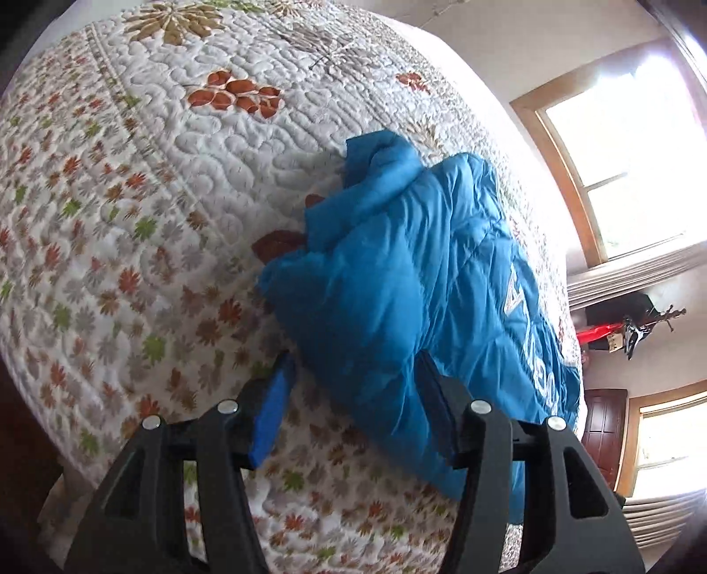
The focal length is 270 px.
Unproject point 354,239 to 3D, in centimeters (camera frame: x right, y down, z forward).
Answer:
(0.0, -2.2, 11.4)

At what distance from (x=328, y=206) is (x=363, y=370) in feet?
0.264

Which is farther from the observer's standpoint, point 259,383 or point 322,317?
point 322,317

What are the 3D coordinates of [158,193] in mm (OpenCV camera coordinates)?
(-110, -54, 115)

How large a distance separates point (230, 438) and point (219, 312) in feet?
0.251

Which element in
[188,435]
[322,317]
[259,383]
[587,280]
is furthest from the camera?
[587,280]

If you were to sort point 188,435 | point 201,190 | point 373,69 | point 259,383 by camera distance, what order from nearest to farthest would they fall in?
1. point 188,435
2. point 259,383
3. point 201,190
4. point 373,69

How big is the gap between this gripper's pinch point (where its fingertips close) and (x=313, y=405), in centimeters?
3.8

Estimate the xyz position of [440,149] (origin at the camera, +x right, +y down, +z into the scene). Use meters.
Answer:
(0.114, -0.187, 0.313)

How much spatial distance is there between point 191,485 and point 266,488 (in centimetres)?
4.0

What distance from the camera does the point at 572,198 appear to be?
142.3 cm

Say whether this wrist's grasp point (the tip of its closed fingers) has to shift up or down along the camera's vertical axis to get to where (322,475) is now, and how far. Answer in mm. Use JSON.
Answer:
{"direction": "down", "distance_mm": 72}

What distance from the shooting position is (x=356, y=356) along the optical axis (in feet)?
0.378

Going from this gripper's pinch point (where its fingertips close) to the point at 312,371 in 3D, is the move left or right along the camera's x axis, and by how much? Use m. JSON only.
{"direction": "left", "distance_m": 0.023}

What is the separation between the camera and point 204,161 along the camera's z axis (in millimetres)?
135

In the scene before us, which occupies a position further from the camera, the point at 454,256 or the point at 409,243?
the point at 454,256

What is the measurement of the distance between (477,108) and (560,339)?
0.611 meters

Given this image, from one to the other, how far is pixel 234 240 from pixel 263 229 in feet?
0.063

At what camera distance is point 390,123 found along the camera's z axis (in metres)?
0.259

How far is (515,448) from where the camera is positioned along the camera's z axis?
60 mm

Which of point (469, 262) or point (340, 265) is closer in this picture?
point (340, 265)

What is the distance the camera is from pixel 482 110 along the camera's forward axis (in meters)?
0.577

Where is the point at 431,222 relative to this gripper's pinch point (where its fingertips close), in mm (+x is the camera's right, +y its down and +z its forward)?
(42, -71, 9)

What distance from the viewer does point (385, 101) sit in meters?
0.272

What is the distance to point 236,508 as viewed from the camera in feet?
0.127

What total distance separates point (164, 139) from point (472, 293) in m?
0.218

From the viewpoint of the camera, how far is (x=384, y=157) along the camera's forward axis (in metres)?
0.155
